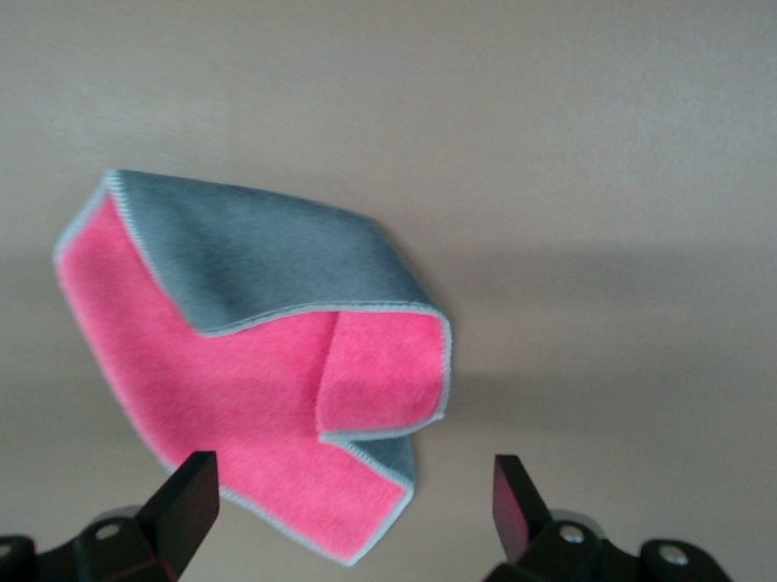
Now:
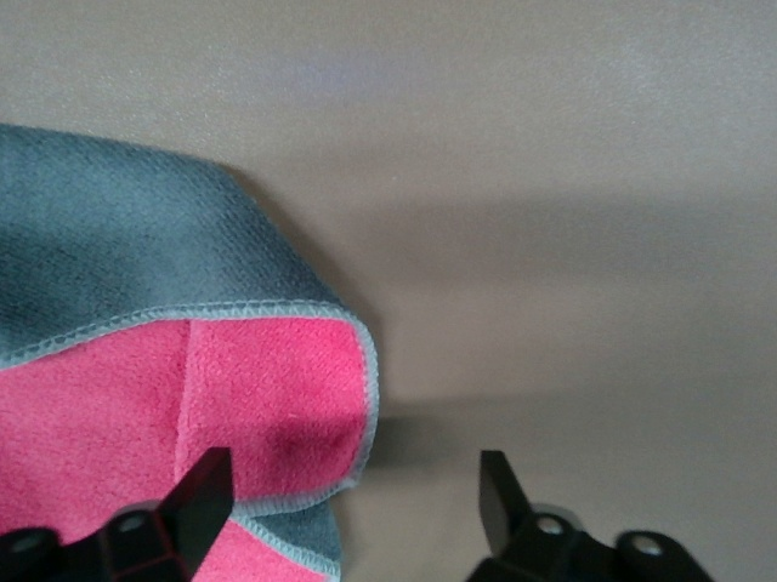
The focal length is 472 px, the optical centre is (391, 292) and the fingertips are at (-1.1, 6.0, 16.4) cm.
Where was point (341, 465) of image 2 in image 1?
[425, 412]
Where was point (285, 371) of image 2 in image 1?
[394, 348]
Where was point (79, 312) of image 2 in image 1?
[265, 303]
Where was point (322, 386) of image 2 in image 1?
[415, 360]
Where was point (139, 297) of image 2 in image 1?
[304, 296]
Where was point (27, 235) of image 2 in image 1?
[244, 253]
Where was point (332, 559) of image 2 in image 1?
[409, 479]
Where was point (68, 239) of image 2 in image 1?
[267, 257]
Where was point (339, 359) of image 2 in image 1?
[427, 343]
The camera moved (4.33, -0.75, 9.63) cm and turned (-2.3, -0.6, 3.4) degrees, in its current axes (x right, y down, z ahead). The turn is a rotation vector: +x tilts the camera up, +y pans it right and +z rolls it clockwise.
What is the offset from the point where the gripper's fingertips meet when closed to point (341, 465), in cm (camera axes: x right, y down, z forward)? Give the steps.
Same point in image 1: (425, 412)
Lens distortion: small
With the camera's turn undone = (425, 412) rotated by (2.3, 0.6, -3.4) degrees = (436, 390)
Disparity in x = 436 − 341 = 95 px
Pixels from centre = 436 − 391 = 45 px
Depth = (focal length × move right − pixels from centre × move ahead) / disparity = (472 × 4.33 − 45 × 9.63) / 95 = (2043.76 − 433.35) / 95 = 1610.41 / 95 = 17.0 cm
Right of the camera = (x − centre x) × depth / focal length = (341 − 391) × 17.0 / 472 = -1.8 cm
Down from the camera = (y − centre y) × depth / focal length = (465 − 292) × 17.0 / 472 = 6.2 cm
From the fingertips = (right, down, depth) − fingertips = (-1.8, 6.2, 17.0) − (-1.1, 6.0, 16.4) = (-0.7, 0.2, 0.6) cm
Would closing now pinch that exact spot? yes
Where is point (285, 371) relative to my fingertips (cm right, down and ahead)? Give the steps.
Same point in image 1: (394, 348)
Lens distortion: small
With the camera's turn undone = (394, 348) rotated by (2.3, 0.6, -3.4) degrees = (402, 328)
Disparity in x = 402 − 285 = 117 px
Pixels from centre = 402 − 391 = 11 px
Depth = (focal length × move right − pixels from centre × move ahead) / disparity = (472 × 4.33 − 11 × 9.63) / 117 = (2043.76 − 105.93) / 117 = 1937.83 / 117 = 16.6 cm
Right of the camera = (x − centre x) × depth / focal length = (285 − 391) × 16.6 / 472 = -3.7 cm
Down from the camera = (y − centre y) × depth / focal length = (371 − 292) × 16.6 / 472 = 2.8 cm
From the fingertips = (right, down, depth) − fingertips = (-3.7, 2.8, 16.6) − (-1.1, 6.0, 16.4) = (-2.6, -3.2, 0.2) cm
Would closing now pinch that exact spot? no
